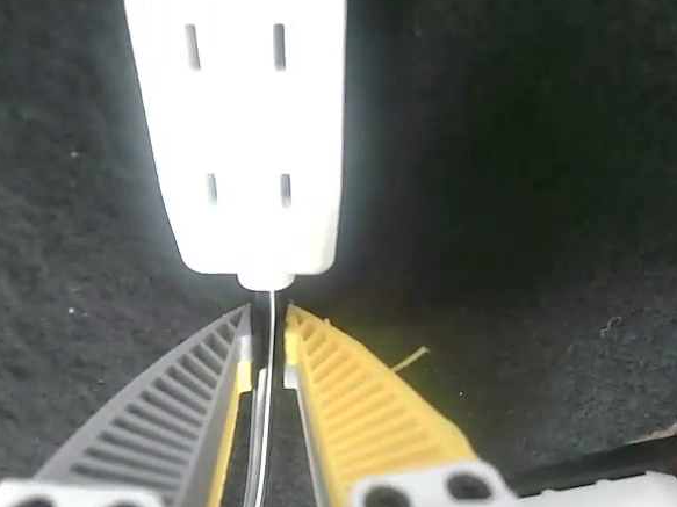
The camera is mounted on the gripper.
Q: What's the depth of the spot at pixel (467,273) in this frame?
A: 11.9 cm
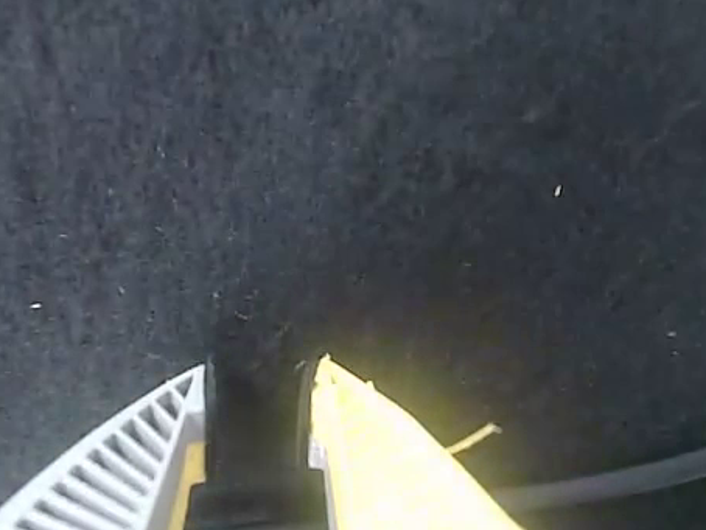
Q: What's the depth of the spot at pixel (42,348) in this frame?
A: 11.8 cm
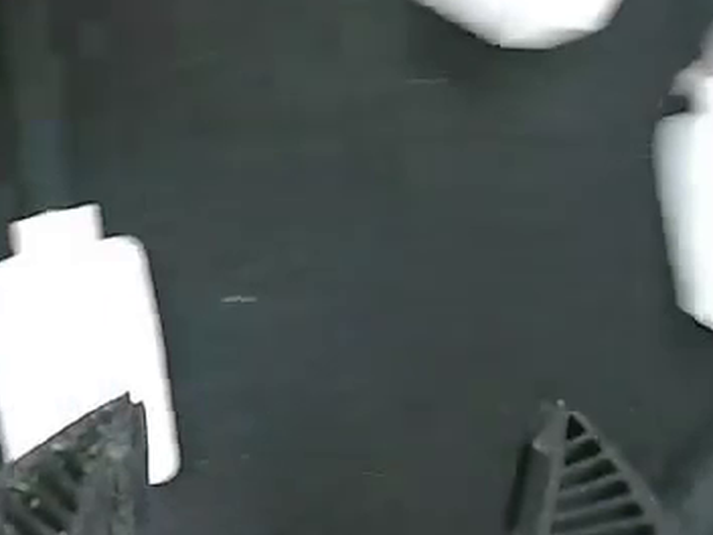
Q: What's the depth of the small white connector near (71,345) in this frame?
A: 18.5 cm
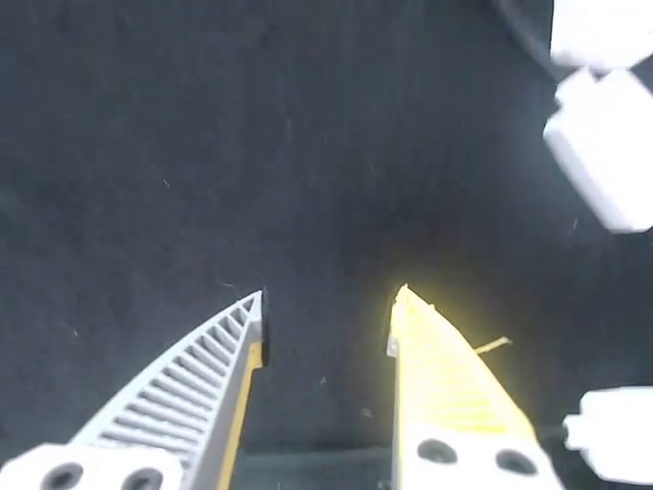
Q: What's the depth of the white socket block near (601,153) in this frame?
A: 15.7 cm
